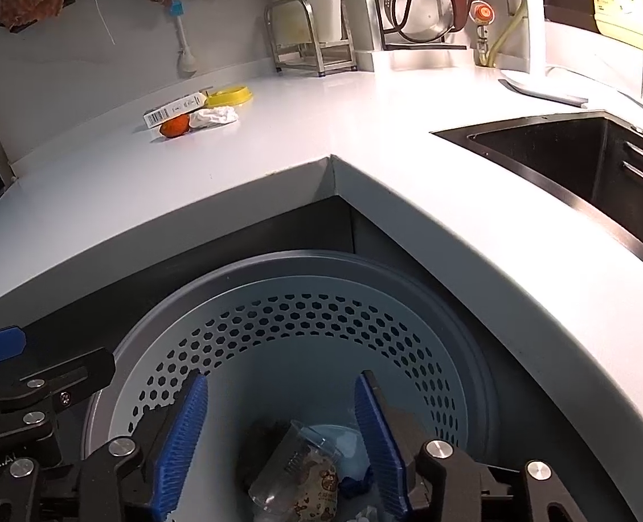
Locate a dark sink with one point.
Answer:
[591, 156]

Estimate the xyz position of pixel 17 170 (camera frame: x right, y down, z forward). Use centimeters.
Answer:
(-67.3, -23.5, 55.2)

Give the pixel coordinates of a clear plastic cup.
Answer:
(284, 464)

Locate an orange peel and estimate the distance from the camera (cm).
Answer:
[175, 126], 38.7 cm

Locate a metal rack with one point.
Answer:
(301,37)

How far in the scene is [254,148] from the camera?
0.30 metres

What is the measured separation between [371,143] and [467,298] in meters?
0.16

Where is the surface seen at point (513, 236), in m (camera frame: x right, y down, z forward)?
(0.101, -0.015, 0.165)

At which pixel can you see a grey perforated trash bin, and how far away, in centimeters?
[307, 322], 31.4 centimeters

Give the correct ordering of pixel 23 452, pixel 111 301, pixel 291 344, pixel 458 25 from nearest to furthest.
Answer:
1. pixel 23 452
2. pixel 111 301
3. pixel 291 344
4. pixel 458 25

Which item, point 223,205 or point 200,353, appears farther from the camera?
point 200,353

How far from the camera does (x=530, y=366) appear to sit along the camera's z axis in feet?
0.46

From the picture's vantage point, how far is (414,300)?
0.773 ft

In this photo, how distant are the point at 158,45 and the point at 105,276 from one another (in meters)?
0.64

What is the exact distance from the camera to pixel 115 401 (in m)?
0.21

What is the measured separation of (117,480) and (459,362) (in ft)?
0.63

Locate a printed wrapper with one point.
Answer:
(318, 492)

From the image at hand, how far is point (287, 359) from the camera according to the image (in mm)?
340

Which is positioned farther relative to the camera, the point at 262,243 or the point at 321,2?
the point at 321,2

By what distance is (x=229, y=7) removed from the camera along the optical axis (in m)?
0.62

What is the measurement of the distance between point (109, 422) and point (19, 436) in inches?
6.30

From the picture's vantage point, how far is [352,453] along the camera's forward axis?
358 millimetres

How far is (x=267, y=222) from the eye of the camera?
28.1 cm
